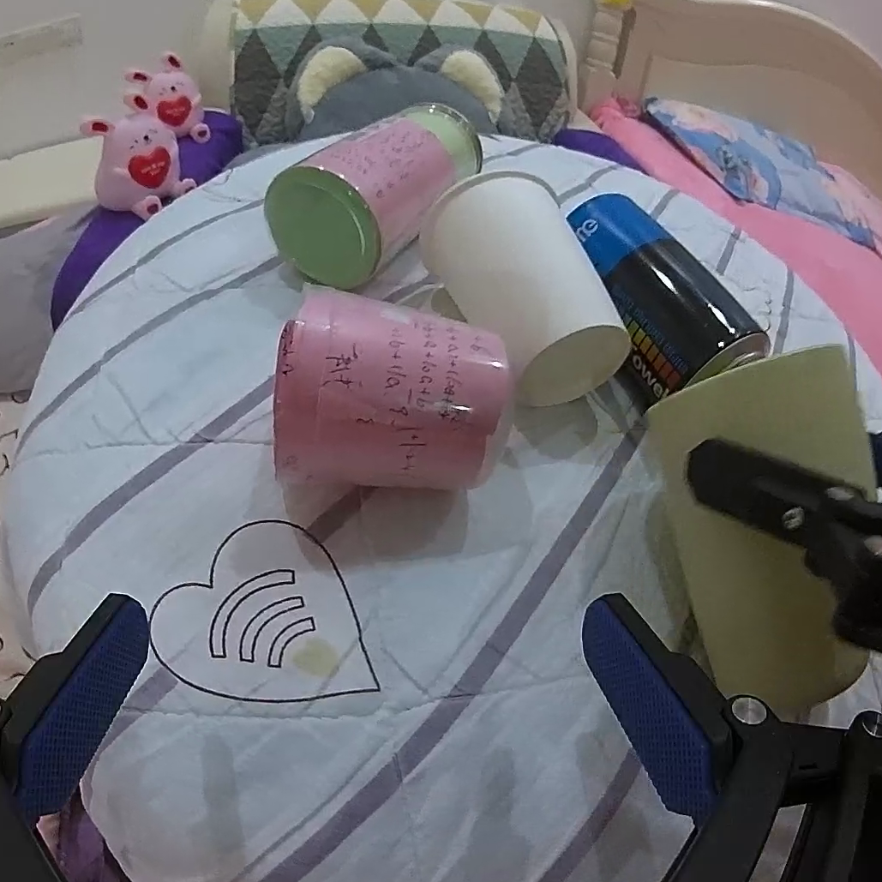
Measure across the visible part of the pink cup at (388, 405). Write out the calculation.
True size ≈ 5.4 cm
Edges: (373, 486), (407, 308)
Apparent size = √((407 − 373)² + (486 − 308)²) = 181 px
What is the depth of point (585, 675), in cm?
14.4
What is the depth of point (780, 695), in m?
0.109
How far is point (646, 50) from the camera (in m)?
0.840
